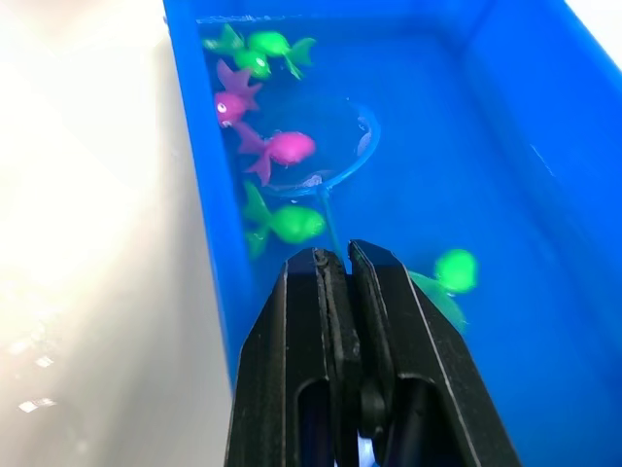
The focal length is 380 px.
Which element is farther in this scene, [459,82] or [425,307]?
[459,82]

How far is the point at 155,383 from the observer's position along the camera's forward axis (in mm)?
162

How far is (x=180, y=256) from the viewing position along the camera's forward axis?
188mm

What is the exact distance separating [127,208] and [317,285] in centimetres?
15.9

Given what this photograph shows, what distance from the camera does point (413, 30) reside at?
0.254 metres

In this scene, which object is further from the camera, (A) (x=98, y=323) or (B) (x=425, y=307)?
(A) (x=98, y=323)

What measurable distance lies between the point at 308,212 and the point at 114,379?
110 mm

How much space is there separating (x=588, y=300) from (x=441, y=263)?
0.084m

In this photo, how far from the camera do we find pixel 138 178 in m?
0.203

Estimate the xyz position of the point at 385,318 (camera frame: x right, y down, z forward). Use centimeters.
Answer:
(1.2, 1.5, 6.3)

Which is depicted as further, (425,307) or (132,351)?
(132,351)

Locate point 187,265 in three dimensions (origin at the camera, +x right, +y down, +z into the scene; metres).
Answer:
(-0.061, 0.017, 0.187)

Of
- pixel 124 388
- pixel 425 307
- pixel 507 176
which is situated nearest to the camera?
pixel 425 307

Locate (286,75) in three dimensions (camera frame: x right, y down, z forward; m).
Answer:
(-0.014, -0.090, 0.221)

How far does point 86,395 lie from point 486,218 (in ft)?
0.691

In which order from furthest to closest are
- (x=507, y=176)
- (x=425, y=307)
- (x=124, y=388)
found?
1. (x=507, y=176)
2. (x=124, y=388)
3. (x=425, y=307)

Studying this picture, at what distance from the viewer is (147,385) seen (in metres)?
0.162

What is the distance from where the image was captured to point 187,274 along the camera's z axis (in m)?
0.185

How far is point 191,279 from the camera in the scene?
184 mm

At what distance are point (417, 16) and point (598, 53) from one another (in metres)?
0.109

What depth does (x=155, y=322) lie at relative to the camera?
174 mm

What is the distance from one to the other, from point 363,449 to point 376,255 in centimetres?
3.6

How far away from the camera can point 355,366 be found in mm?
60
